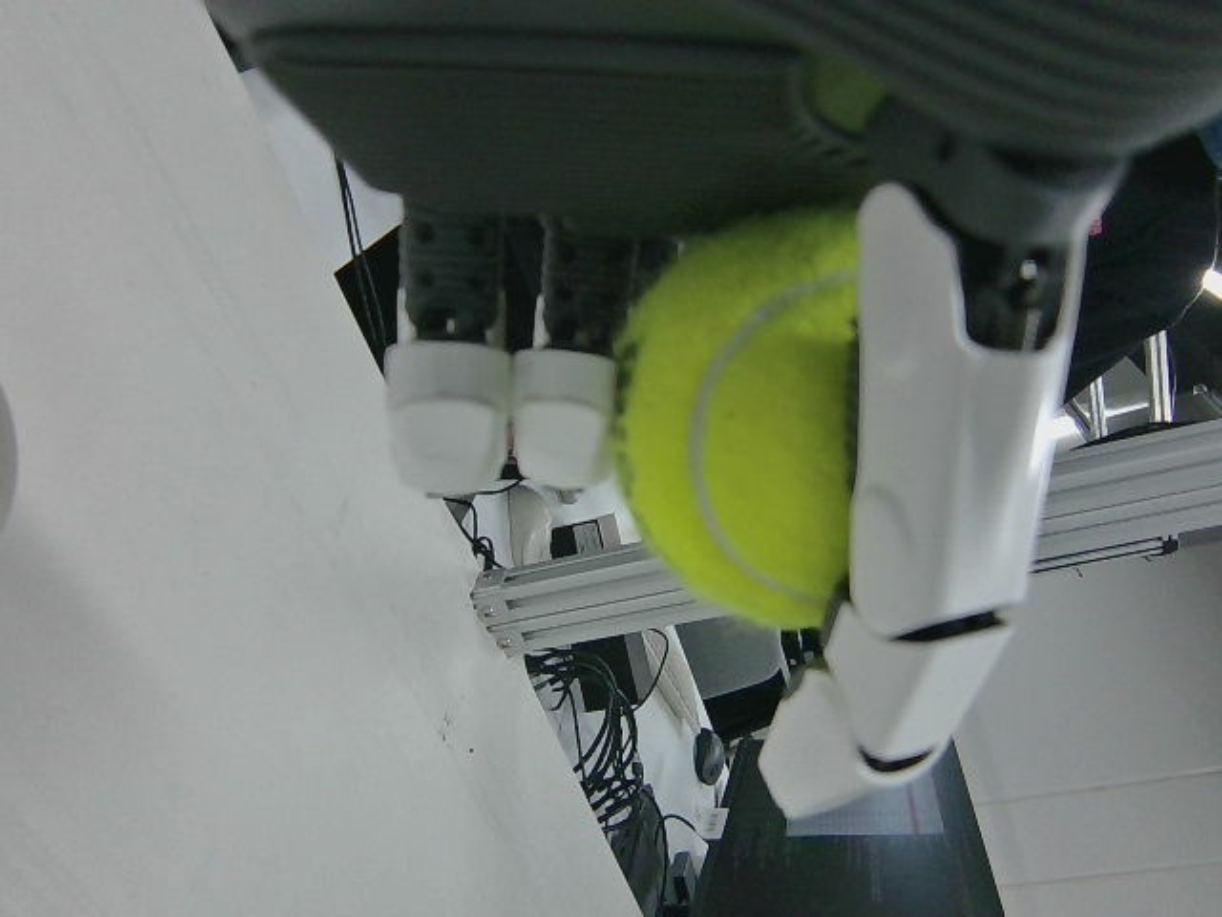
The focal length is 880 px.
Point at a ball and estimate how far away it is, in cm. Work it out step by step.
Location: (743, 419)
Edge pixels: (725, 608), (742, 223)
Apparent size = sqrt((742 - 725)^2 + (608 - 223)^2) = 385 px
Real size: about 5.0 cm
Distance = focal length * real size / apparent size = 880 * 5.0 / 385 = 11.4 cm
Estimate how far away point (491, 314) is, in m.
0.130
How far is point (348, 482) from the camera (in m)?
0.570
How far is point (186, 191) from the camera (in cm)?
48.1
